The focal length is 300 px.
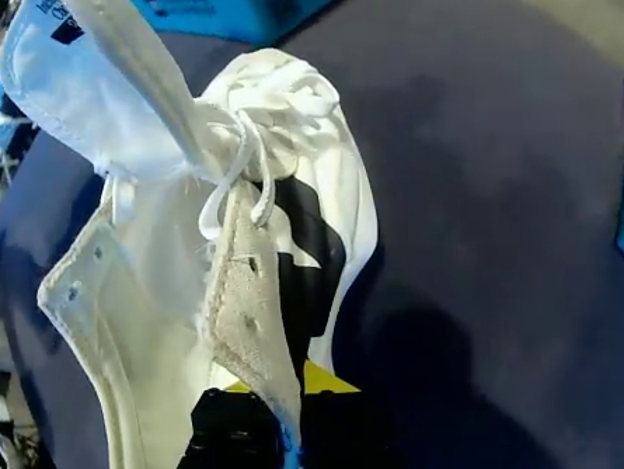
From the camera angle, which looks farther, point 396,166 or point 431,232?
point 396,166

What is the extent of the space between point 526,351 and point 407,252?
0.116m

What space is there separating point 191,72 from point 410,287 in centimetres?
36.6

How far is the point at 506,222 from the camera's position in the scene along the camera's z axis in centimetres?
18.4

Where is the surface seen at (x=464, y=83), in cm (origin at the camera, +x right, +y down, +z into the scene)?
(14.7, -14.5, 22.8)

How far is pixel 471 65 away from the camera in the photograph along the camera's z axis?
0.764 feet

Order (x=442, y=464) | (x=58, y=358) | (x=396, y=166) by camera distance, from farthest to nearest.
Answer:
1. (x=58, y=358)
2. (x=396, y=166)
3. (x=442, y=464)

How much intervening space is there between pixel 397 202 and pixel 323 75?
15.6 centimetres

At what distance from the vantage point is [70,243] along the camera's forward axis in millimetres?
297

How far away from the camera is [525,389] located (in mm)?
144

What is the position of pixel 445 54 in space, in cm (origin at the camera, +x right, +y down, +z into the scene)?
(14.1, -18.9, 24.4)

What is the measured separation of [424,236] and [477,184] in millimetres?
62

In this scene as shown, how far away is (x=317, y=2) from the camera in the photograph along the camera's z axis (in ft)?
0.955

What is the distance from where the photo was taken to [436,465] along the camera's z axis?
0.468 ft

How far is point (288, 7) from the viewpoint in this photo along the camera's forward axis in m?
0.270

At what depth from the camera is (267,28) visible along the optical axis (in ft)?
0.911

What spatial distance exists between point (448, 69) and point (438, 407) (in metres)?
0.291

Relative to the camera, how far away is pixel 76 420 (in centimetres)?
21.5

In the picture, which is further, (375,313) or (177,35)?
(177,35)

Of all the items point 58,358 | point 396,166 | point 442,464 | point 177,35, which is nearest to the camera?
point 442,464

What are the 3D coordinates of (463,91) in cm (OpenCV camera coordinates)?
(14.1, -13.3, 22.5)

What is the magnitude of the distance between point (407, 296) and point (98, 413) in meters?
0.328

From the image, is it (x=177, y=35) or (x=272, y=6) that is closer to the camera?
(x=272, y=6)
